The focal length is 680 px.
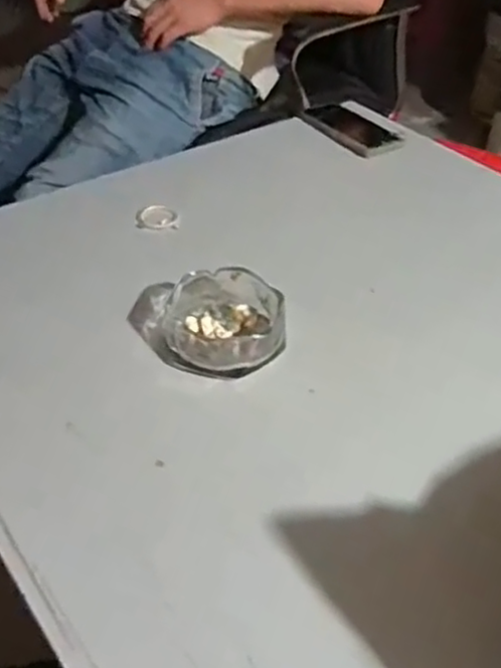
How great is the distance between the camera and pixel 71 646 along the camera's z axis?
440 mm

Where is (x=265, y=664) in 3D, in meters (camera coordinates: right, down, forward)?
(0.009, 0.214, 0.444)

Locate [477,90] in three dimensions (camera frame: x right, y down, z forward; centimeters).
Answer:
(84.8, -91.4, 256.5)

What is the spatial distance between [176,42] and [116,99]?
15.0cm

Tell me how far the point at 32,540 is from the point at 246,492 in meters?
0.165

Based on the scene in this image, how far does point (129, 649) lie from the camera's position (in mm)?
444

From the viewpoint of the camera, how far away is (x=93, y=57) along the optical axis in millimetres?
1227

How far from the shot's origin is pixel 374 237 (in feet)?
3.287

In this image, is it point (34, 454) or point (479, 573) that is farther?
point (34, 454)

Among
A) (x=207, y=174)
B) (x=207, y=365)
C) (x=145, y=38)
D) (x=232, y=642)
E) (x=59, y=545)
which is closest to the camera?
(x=232, y=642)

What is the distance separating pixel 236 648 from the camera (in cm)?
45.0

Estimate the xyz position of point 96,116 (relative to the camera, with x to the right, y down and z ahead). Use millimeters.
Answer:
(-271, -383, 1176)

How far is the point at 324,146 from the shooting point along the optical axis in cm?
99.2

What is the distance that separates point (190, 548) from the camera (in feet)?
1.650

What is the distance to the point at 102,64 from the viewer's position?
121.1 cm

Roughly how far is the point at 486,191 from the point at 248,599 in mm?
708

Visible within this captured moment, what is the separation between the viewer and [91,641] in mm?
446

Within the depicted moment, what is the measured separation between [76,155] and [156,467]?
718mm

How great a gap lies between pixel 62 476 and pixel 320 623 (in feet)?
0.747

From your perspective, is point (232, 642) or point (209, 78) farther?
point (209, 78)

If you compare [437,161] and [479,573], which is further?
[437,161]

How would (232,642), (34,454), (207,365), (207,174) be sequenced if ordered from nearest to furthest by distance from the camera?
(232,642) < (34,454) < (207,365) < (207,174)

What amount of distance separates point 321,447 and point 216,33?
0.889 m
